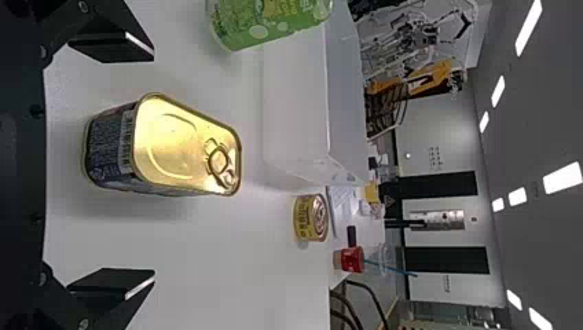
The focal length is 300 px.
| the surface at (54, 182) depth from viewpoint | 0.157 meters |
